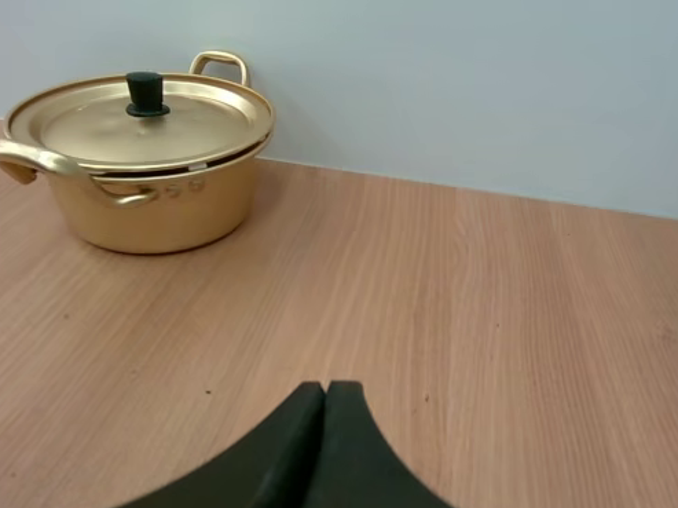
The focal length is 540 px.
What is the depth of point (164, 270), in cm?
34.9
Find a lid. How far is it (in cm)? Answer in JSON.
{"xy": [140, 121], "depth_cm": 35.2}
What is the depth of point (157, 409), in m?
0.262
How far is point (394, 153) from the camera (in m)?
0.479
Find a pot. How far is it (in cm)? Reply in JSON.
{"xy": [146, 156], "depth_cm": 31.7}
